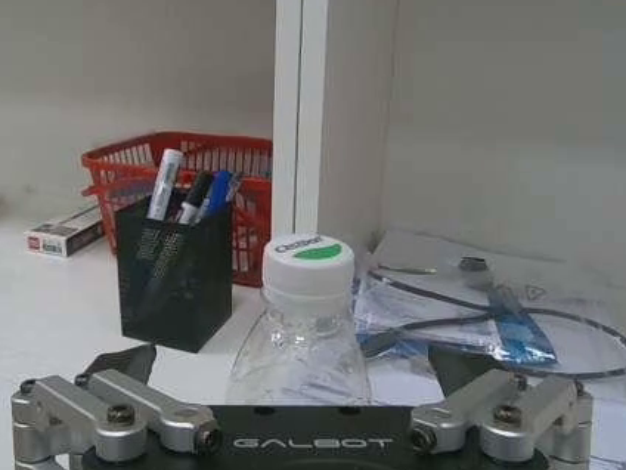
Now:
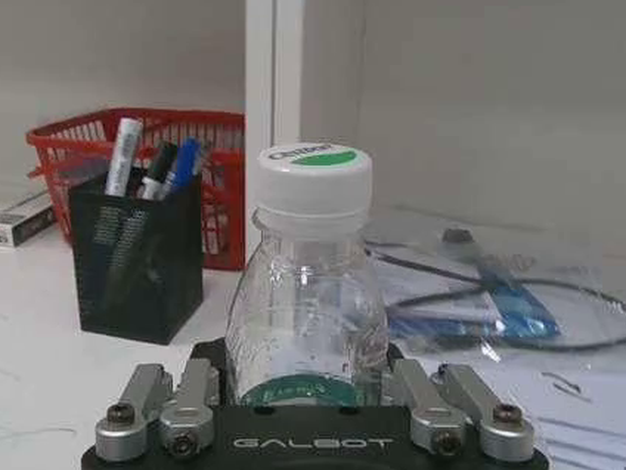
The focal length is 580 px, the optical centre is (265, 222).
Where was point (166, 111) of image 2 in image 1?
[206, 136]
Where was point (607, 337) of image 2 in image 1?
[601, 368]
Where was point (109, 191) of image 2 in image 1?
[151, 214]
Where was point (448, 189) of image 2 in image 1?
[469, 218]
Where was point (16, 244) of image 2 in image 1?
[69, 254]
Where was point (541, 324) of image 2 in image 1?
[539, 352]
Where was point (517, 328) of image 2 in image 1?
[516, 355]
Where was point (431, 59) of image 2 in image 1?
[456, 96]
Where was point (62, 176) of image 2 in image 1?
[112, 196]
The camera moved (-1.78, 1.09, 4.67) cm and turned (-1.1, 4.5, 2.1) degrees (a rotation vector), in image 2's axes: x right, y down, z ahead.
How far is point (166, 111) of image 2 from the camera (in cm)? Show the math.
In image 1: (206, 136)
Lens distortion: small
Corrected for the turn = (206, 136) rotated by (1.1, -4.5, -2.1) degrees = (156, 127)
Disparity in y = 127 - 111 = 16 px
Pixels from centre = 127 - 222 = -95 px
Depth = (focal length * move down - pixels from centre * move ahead) / disparity = (580 * 1.09 - (-95) * 4.67) / 16 = (632.2 - (-443.65)) / 16 = 1075.85 / 16 = 67.2 cm
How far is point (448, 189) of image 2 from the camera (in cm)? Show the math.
In image 1: (469, 218)
Lens distortion: small
Corrected for the turn = (469, 218) rotated by (1.1, -4.5, -2.1) degrees = (419, 201)
Disparity in x = 419 - 448 = -29 px
Pixels from centre = 419 - 265 = 154 px
Depth = (focal length * move right - pixels from centre * move ahead) / disparity = (580 * (-1.78) - 154 * 4.67) / (-29) = (-1032.4 - 719.18) / (-29) = -1751.58 / (-29) = 60.4 cm
